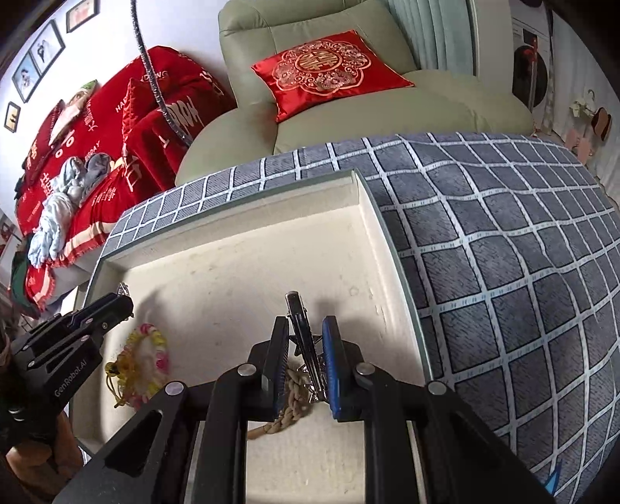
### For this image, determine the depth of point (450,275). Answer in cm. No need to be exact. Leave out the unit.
13

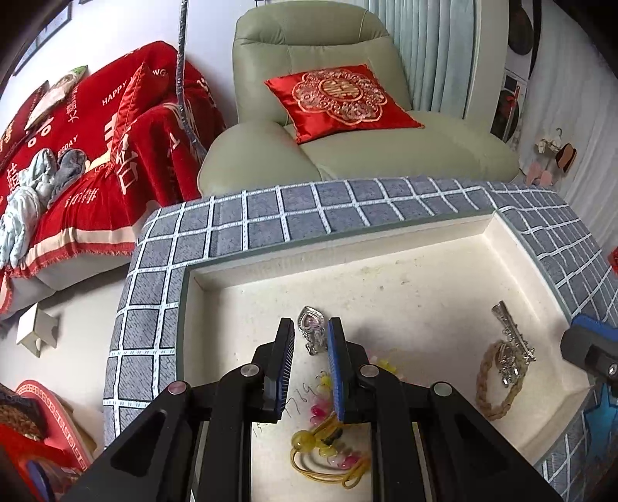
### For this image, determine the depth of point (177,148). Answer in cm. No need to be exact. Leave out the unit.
50

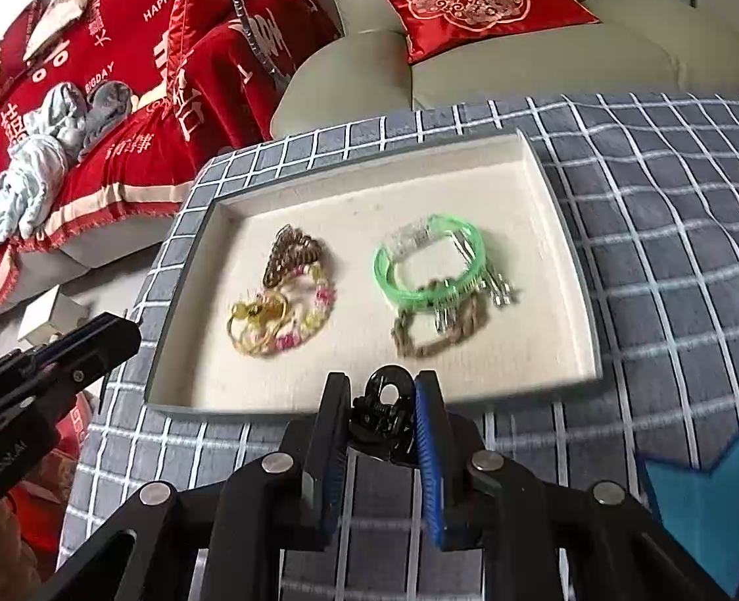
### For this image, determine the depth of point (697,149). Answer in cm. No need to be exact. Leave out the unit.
26

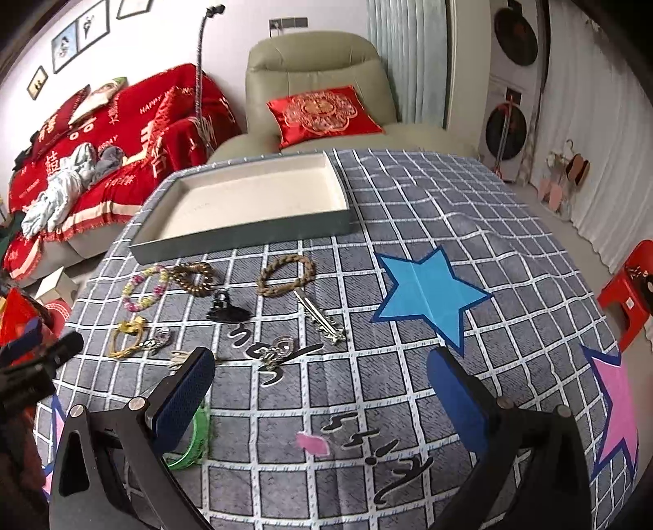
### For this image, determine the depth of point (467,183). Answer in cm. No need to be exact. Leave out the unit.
39

